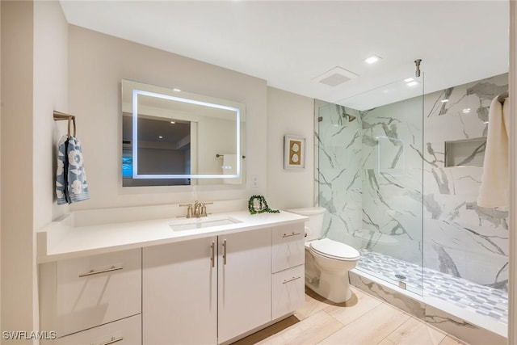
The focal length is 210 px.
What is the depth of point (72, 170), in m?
1.143
